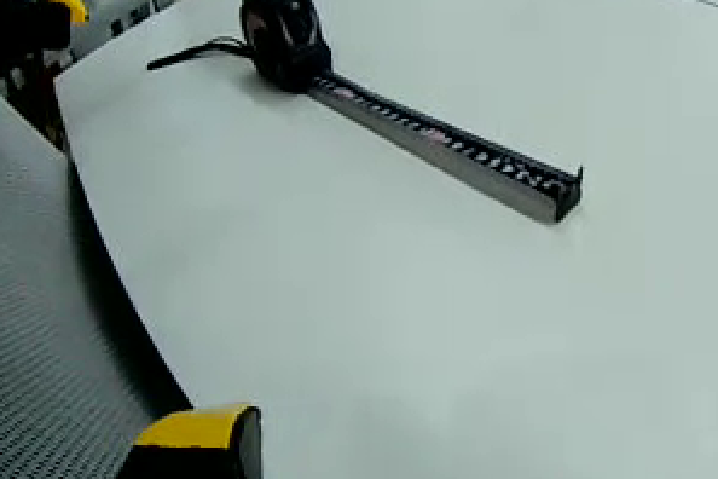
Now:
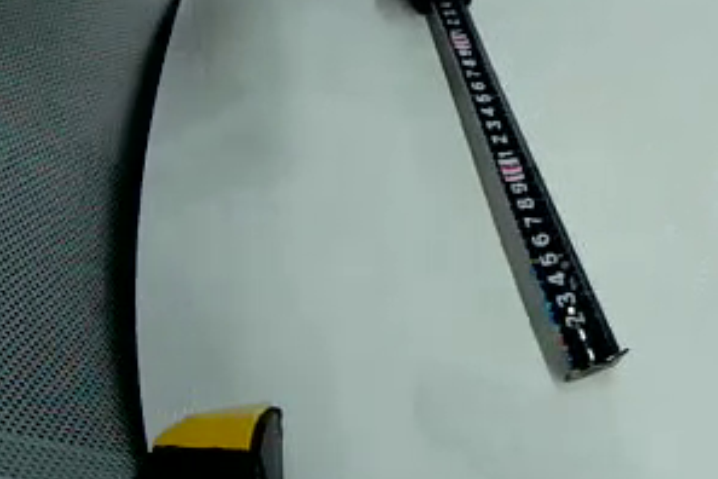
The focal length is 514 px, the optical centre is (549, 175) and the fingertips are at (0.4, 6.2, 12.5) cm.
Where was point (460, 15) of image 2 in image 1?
[331, 79]
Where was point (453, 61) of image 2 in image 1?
[347, 105]
